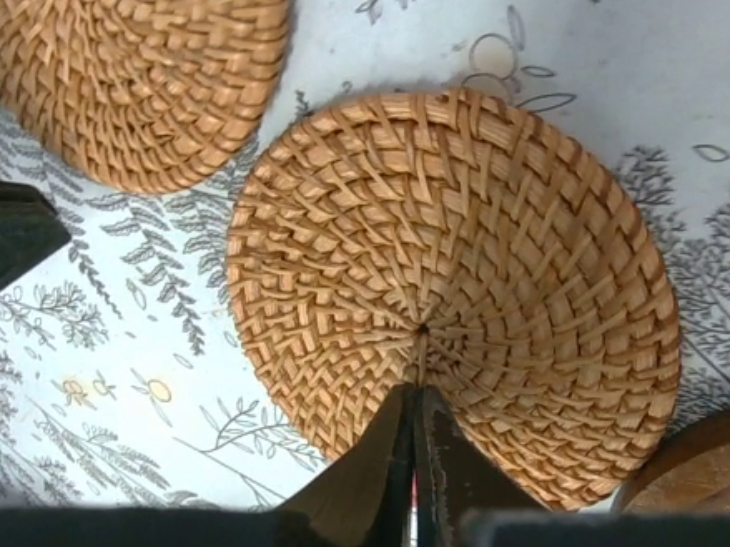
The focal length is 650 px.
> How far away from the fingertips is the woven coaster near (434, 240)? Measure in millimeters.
38 millimeters.
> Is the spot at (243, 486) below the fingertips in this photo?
Yes.
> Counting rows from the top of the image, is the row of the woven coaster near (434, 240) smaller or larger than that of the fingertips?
Smaller.
